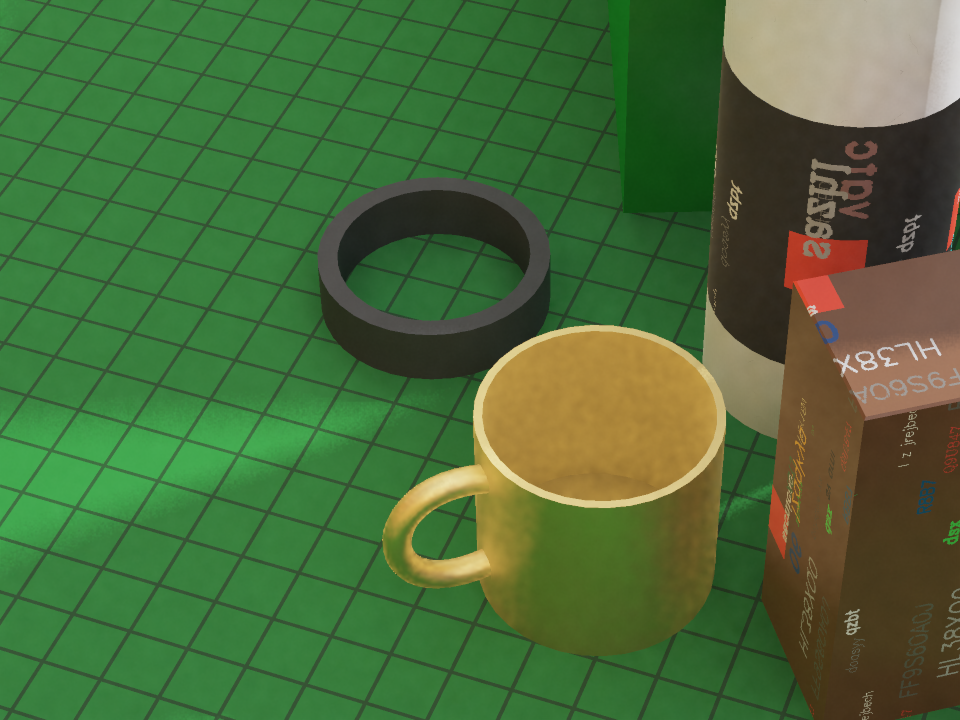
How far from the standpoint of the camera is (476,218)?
0.989m

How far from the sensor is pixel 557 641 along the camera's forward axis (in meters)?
0.843

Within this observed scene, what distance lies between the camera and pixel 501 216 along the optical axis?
0.979m

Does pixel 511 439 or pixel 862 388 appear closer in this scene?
pixel 862 388

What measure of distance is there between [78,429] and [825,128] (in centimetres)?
31.1

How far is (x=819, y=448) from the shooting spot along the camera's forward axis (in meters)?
0.757

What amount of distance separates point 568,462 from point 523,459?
2.2 cm

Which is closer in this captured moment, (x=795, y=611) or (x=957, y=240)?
(x=795, y=611)

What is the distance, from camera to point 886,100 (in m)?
0.795

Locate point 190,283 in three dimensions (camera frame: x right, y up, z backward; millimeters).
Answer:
(-117, 31, -983)

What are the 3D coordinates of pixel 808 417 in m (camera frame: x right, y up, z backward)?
(0.103, -0.018, -0.763)

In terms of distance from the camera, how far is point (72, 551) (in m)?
0.883

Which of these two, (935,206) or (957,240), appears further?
(957,240)

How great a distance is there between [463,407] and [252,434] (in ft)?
0.266

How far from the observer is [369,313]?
934 millimetres

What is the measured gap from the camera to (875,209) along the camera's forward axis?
32.64 inches

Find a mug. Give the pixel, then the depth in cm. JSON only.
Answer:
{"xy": [589, 447], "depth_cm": 89.0}

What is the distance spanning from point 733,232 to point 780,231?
0.084 ft
